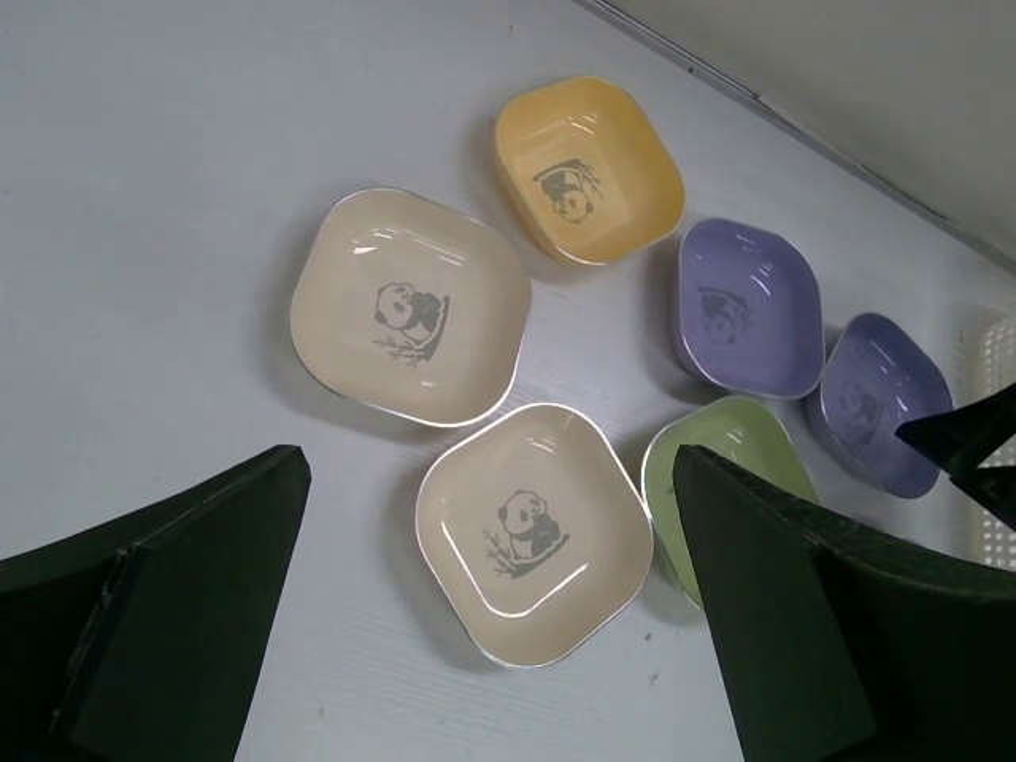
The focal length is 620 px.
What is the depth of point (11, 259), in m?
0.339
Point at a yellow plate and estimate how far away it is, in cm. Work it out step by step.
Pixel: (591, 175)
Edges: (541, 90), (632, 250)
Span in the image = √((632 − 541)² + (250 − 90)²) = 184 px
Physical span ≈ 13.7 cm
Depth = focal length × physical span ÷ span in the image = 620 × 13.7 ÷ 184 = 46.2 cm
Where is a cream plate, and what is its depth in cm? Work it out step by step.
Pixel: (534, 532)
Edges: (477, 434), (593, 633)
Span in the image = √((593 − 477)² + (633 − 434)²) = 230 px
Physical span ≈ 14.4 cm
Depth = focal length × physical span ÷ span in the image = 620 × 14.4 ÷ 230 = 38.8 cm
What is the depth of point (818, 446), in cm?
52.4
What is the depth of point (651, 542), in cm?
40.8
